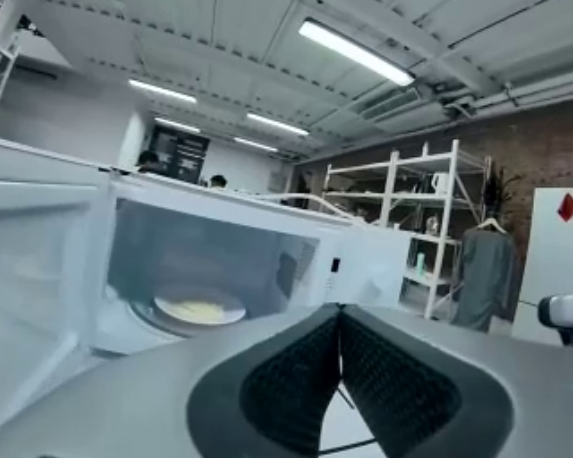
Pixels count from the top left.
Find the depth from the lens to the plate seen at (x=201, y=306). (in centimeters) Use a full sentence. Looking through the camera, the plate seen at (x=201, y=306) is about 46 cm away.
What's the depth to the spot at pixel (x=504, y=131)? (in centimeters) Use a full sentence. From the viewpoint of this photo, the spot at pixel (x=504, y=131) is 218 cm away.
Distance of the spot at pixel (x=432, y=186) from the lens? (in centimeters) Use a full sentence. The estimated depth of the spot at pixel (x=432, y=186) from the camera is 256 cm.
